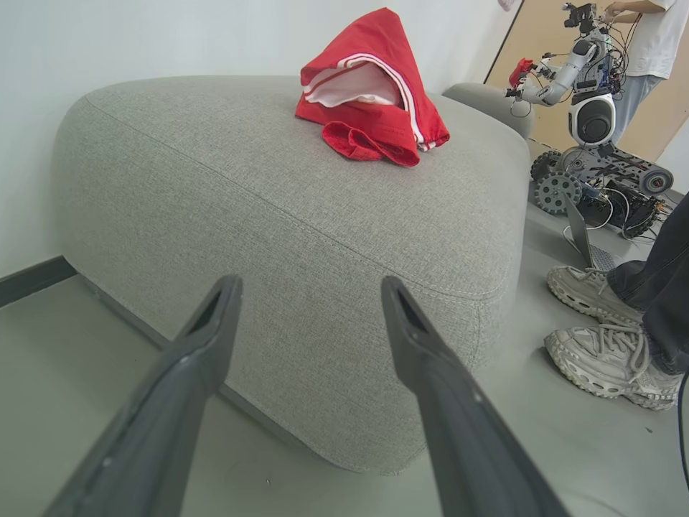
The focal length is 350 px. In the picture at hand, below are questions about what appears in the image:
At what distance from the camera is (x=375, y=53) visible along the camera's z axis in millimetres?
383

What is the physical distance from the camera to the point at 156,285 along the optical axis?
0.374 meters

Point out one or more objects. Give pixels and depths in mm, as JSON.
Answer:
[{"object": "seat", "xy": [279, 215], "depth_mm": 308}]

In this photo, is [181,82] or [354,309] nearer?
[354,309]

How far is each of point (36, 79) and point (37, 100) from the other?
0.026 m

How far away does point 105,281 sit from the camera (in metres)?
0.416

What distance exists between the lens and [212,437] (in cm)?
43.6

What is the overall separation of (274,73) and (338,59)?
43.1 cm

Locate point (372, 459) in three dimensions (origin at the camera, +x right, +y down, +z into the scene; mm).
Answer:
(29, 206, 347)

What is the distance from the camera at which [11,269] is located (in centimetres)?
45.9

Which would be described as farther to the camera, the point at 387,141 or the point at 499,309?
the point at 387,141

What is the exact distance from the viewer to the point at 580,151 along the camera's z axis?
158.2 centimetres

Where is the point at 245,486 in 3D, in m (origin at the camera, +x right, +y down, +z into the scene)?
(-0.122, 0.287, 0.408)

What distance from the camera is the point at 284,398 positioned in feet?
1.149

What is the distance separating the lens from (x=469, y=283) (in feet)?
1.001

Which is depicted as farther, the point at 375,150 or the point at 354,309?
the point at 375,150

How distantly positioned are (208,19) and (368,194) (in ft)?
1.490

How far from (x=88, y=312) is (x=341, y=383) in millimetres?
445
